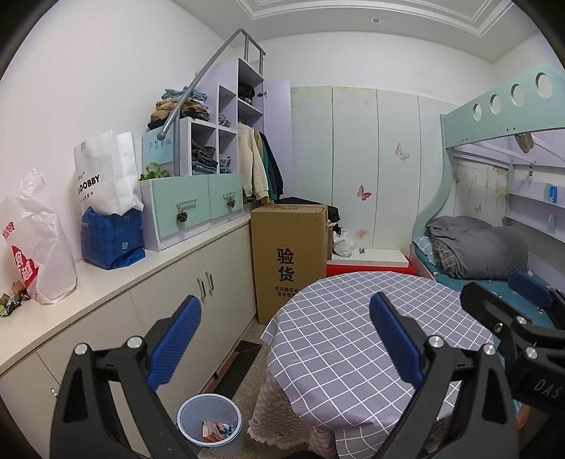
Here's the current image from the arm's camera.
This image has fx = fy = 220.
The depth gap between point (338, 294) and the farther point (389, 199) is 44 inches.
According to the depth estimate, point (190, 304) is 4 inches from the camera.
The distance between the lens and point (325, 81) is 62 inches.
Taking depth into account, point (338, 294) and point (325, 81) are 73 inches apart.
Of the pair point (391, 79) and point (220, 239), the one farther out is point (391, 79).
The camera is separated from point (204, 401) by 25 inches.
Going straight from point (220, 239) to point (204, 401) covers 30 inches.
